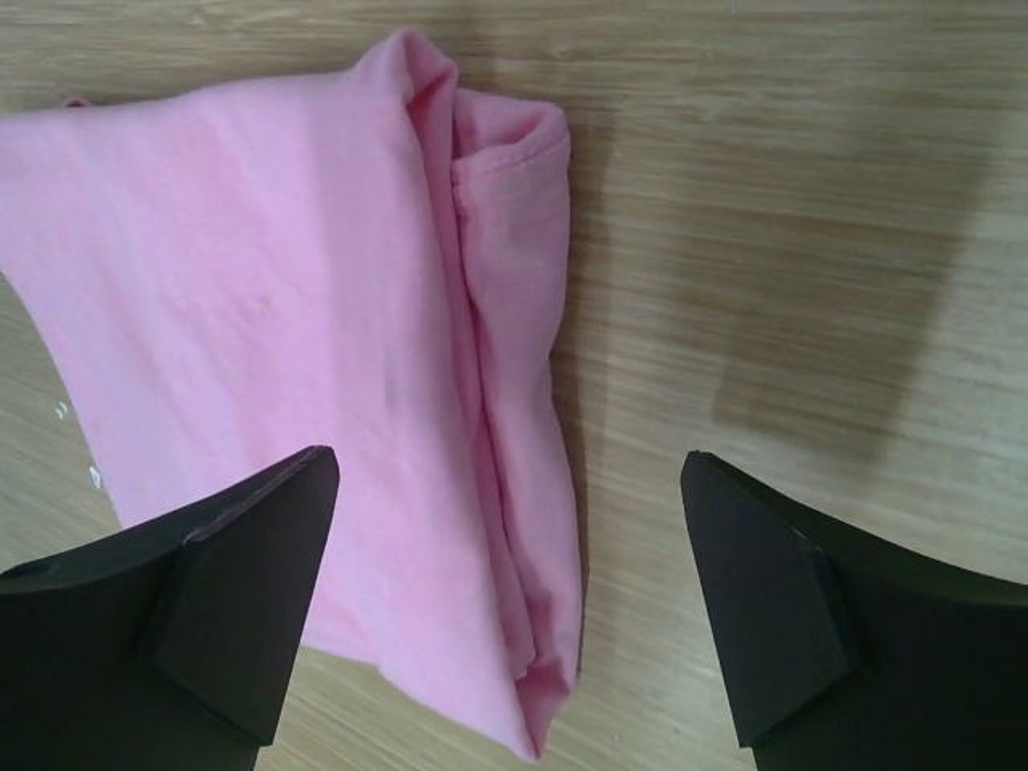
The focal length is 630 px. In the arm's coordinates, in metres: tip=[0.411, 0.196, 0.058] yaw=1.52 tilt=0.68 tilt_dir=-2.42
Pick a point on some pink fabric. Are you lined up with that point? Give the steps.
Pink fabric: at (259, 269)
Spot straight below the gripper: (546, 424)
Offset right in the image: about -0.082 m
Offset up in the image: about 0.035 m
Image right, in the arm's axes = (cos(yaw), sin(yaw)) = (cos(1.52), sin(1.52)) = (0.051, 0.999)
Image up, in the arm's axes = (-sin(yaw), cos(yaw)) = (-0.999, 0.051)
Move = offset right * image right + offset up * image up = -0.082 * (0.051, 0.999) + 0.035 * (-0.999, 0.051) = (-0.039, -0.080) m
Target = tip + move = (0.411, 0.196) + (-0.039, -0.080) = (0.372, 0.116) m
Length of the move = sqrt((-0.039)^2 + (-0.080)^2) = 0.089 m
Lined up (within 0.02 m)? 0.089 >= 0.02, so no
